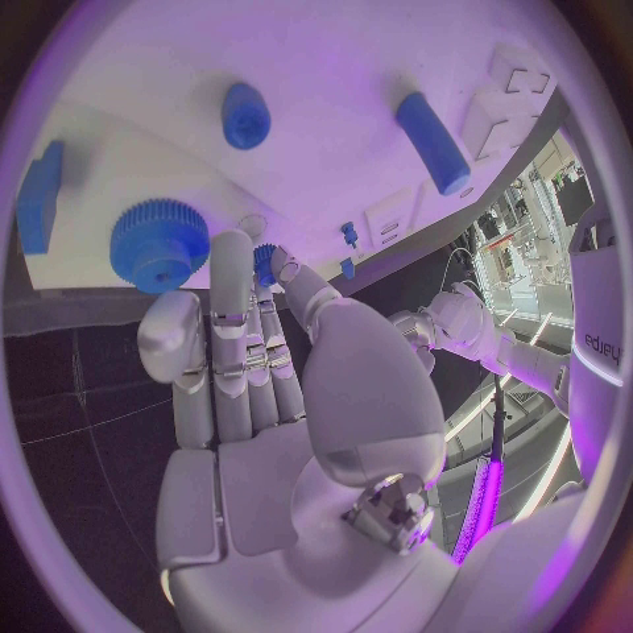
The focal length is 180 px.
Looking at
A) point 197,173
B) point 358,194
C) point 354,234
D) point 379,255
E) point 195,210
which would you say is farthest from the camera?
point 379,255

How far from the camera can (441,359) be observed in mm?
1076

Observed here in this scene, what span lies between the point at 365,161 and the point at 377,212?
7.8cm

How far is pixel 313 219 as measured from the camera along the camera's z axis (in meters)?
0.14

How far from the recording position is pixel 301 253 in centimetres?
19.6

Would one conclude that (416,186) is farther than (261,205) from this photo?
Yes

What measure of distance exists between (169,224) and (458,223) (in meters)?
0.52

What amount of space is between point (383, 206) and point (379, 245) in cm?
10.3

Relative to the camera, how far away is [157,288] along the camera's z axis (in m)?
0.09

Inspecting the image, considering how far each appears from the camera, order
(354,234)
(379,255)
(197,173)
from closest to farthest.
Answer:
(197,173)
(354,234)
(379,255)

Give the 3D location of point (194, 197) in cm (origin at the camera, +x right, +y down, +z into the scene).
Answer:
(-6.1, -5.0, 7.4)

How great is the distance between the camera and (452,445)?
244.8 centimetres

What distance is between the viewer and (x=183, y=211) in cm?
7.5

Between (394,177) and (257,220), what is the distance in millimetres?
113

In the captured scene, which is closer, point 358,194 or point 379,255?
point 358,194

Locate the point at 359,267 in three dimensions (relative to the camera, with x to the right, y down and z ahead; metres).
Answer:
(0.104, -0.084, 0.368)

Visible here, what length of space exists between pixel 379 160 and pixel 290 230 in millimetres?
83

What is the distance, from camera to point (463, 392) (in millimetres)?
1110

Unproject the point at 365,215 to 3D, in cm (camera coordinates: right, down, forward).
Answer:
(5.5, -8.1, 16.3)

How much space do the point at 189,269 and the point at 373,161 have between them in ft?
0.41

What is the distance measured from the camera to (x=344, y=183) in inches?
4.08

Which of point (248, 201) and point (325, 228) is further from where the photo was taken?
point (325, 228)

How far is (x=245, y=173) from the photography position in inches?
2.52
